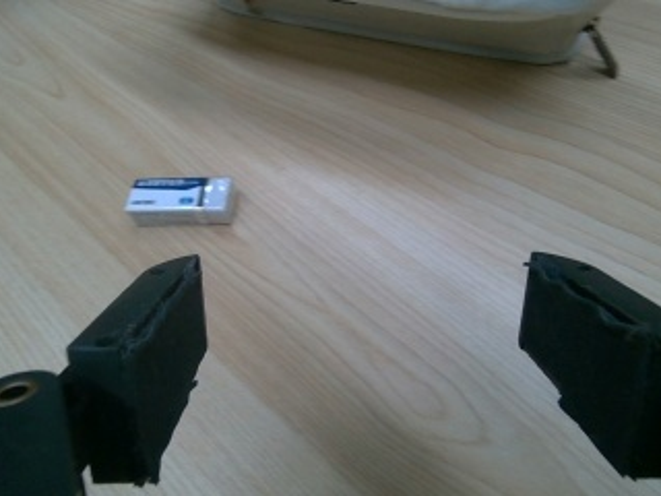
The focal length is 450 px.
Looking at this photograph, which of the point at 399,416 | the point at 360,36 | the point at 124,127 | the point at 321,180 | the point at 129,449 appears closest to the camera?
the point at 129,449

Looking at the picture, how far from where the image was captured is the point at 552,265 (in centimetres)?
8.9

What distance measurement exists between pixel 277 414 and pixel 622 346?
106 millimetres

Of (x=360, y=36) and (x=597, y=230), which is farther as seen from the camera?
(x=360, y=36)

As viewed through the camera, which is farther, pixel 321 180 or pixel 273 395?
pixel 321 180

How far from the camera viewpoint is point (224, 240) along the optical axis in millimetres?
183

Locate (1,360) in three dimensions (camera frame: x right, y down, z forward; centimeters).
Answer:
(-12.1, 4.1, 16.1)

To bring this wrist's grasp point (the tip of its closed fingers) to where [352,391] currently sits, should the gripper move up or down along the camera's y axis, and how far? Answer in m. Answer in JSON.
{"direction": "down", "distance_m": 0.039}

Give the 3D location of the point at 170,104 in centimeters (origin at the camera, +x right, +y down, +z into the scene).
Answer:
(-8.3, -7.4, 23.0)

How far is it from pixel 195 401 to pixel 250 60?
181 millimetres

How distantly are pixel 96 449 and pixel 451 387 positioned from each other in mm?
111

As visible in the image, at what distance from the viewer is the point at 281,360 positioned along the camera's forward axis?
6.09 inches

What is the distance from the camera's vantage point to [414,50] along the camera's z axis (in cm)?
23.9

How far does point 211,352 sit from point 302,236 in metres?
0.057

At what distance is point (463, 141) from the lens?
0.663 feet

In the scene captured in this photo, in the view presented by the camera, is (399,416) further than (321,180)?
No

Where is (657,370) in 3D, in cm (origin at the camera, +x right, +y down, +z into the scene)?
(4.6, 1.7, 6.4)

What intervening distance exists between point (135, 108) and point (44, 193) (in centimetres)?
6.2

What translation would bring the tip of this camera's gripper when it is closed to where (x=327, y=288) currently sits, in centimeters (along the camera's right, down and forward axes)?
(-0.8, 0.7, 5.6)

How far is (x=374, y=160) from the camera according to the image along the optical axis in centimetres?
20.0

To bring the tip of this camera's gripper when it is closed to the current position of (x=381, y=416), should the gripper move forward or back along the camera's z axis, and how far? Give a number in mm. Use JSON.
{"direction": "forward", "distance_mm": 30}

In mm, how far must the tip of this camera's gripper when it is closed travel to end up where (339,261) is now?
62

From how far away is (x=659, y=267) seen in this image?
164mm

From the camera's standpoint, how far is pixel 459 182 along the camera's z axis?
0.623 feet

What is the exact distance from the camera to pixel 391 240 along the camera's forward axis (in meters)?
0.177

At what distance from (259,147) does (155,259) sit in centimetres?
7.0

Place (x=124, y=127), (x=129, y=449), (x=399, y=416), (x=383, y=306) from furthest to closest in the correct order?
1. (x=124, y=127)
2. (x=383, y=306)
3. (x=399, y=416)
4. (x=129, y=449)
